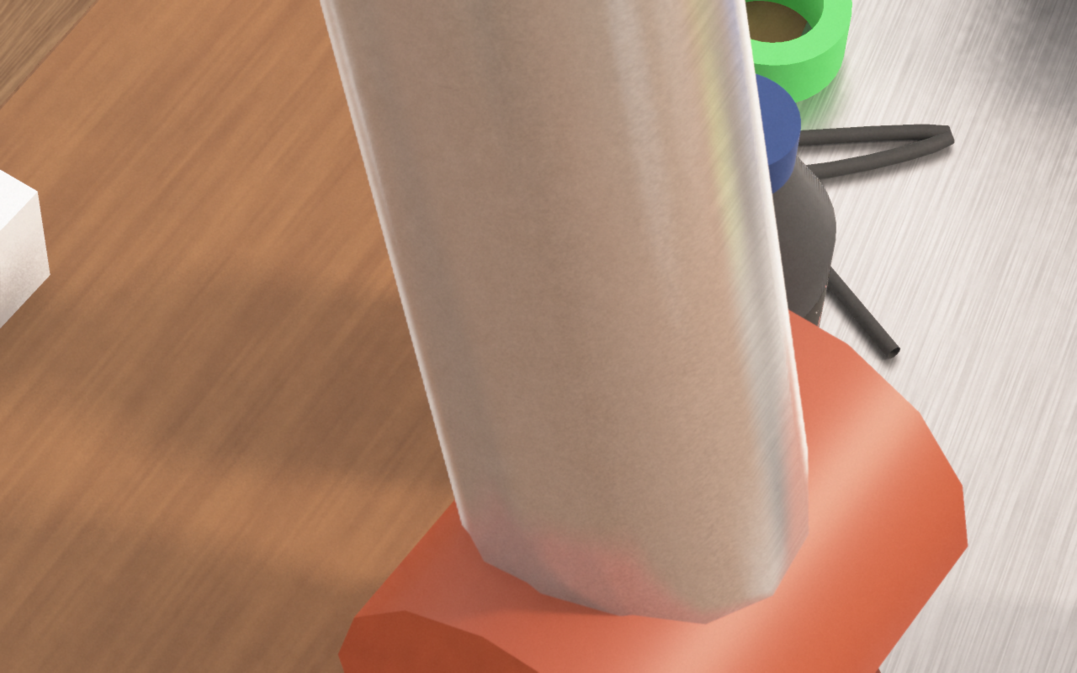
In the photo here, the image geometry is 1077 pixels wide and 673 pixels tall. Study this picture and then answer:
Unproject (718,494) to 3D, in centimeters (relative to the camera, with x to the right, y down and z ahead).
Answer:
(3.7, 3.2, 65.0)

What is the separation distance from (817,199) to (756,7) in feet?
0.601

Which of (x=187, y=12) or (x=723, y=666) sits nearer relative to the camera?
(x=723, y=666)

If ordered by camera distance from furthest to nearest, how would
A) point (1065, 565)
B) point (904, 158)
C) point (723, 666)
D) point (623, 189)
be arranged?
1. point (904, 158)
2. point (1065, 565)
3. point (723, 666)
4. point (623, 189)

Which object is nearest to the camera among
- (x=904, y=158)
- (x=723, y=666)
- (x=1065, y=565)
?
(x=723, y=666)

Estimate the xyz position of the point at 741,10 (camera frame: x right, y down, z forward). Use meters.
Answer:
(0.038, -0.060, 0.593)

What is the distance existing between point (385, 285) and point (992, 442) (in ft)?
0.570

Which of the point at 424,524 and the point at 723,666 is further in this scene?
the point at 424,524

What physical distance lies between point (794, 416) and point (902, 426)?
0.159ft

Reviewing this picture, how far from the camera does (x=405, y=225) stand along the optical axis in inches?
23.72

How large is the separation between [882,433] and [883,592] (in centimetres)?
3.5

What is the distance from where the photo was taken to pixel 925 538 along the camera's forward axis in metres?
0.714

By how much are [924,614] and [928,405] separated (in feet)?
0.216

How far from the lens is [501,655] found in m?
0.666

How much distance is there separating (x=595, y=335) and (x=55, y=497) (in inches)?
11.50

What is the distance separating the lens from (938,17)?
963 millimetres

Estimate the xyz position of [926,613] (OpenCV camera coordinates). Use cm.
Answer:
(10.2, 7.3, 84.7)

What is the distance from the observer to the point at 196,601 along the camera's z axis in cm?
84.2

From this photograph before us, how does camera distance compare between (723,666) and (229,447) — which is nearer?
(723,666)

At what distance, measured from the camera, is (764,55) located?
92.8cm

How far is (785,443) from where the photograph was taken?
0.664 metres

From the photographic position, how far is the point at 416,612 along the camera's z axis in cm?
67.8

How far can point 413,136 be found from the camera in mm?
576
